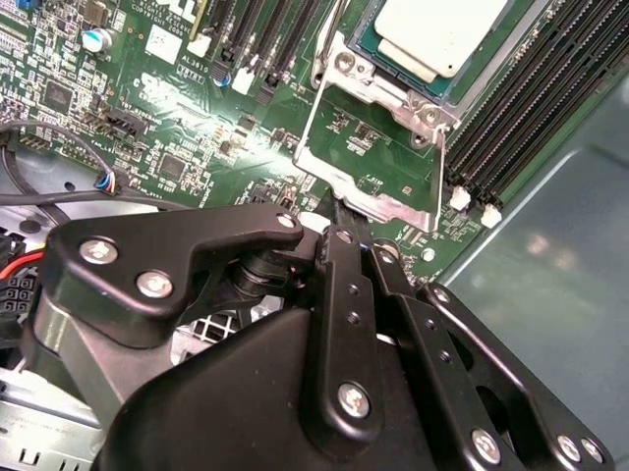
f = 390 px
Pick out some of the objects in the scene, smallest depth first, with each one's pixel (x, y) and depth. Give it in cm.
- black expansion slot: [228, 56]; 15.6 cm
- silver capacitor: [98, 40]; 15.9 cm
- black memory slot: [269, 36]; 16.4 cm
- black memory slot: [601, 36]; 16.5 cm
- black expansion slot: [586, 42]; 16.6 cm
- black expansion slot: [290, 43]; 16.6 cm
- metal CPU socket bracket: [344, 69]; 16.7 cm
- black memory slot: [559, 66]; 17.0 cm
- green motherboard: [125, 78]; 17.5 cm
- black chip: [56, 97]; 17.8 cm
- black chip: [247, 123]; 18.4 cm
- black chip: [278, 134]; 18.8 cm
- black memory slot: [465, 143]; 18.8 cm
- black memory slot: [505, 177]; 19.6 cm
- black chip: [171, 167]; 19.7 cm

